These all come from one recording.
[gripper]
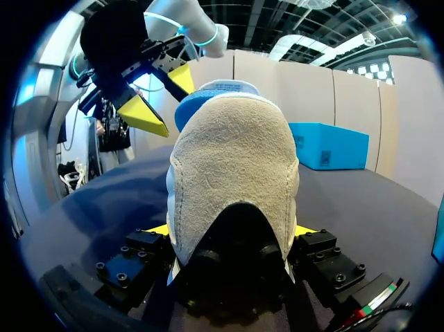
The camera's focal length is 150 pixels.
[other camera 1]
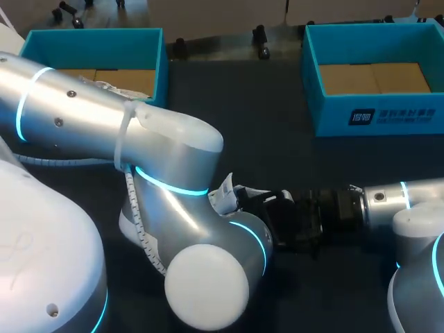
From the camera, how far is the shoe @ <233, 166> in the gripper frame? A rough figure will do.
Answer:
7 centimetres
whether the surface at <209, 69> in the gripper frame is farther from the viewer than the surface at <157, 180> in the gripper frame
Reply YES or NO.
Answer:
YES
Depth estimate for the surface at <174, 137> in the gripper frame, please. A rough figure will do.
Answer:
190 centimetres
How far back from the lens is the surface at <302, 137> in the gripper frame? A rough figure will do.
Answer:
44 centimetres
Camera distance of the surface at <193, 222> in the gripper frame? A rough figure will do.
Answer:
7 centimetres
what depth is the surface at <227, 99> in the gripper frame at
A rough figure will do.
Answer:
7 centimetres
